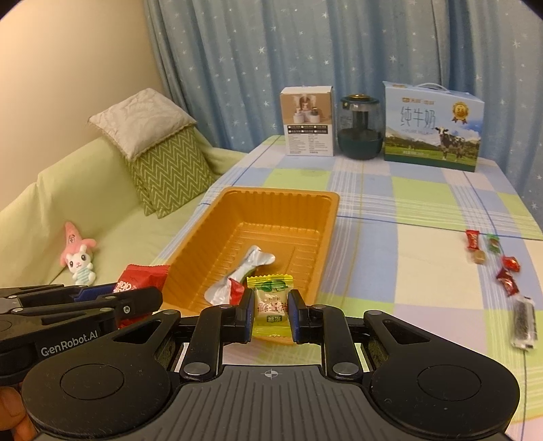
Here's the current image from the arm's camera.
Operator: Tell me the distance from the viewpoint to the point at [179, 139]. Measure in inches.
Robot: 46.5 inches
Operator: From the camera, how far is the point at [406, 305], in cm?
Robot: 29.9 centimeters
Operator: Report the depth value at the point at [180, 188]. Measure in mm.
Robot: 1206 millimeters
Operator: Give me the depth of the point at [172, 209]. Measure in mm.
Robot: 1206 millimeters
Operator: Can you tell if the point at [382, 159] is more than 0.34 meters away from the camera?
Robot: yes
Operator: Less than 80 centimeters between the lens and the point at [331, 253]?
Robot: yes
